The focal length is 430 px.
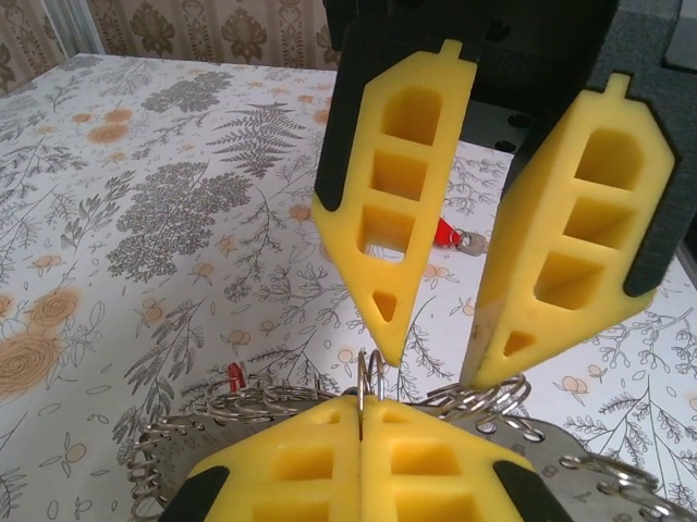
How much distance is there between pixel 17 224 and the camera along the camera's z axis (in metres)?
0.34

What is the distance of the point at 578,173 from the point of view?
0.288 feet

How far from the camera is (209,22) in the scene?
61.0 centimetres

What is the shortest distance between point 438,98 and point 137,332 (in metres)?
0.25

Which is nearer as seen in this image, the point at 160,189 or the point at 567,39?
the point at 567,39

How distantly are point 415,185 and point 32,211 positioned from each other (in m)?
0.38

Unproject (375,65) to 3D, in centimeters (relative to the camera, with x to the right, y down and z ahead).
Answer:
(0.5, -3.8, 8.3)

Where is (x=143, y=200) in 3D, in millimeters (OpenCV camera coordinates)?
(-181, -53, 365)

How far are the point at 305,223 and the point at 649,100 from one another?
0.941ft

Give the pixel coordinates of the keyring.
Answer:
[273, 397]

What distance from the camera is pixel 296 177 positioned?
39.4 centimetres

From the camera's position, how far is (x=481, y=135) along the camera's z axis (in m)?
0.13

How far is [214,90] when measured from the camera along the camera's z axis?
0.53 m

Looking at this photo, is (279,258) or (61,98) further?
(61,98)

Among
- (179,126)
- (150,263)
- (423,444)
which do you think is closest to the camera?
(423,444)

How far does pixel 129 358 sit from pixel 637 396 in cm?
30.0

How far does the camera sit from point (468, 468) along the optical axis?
63 mm

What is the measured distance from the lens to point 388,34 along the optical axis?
0.08 m
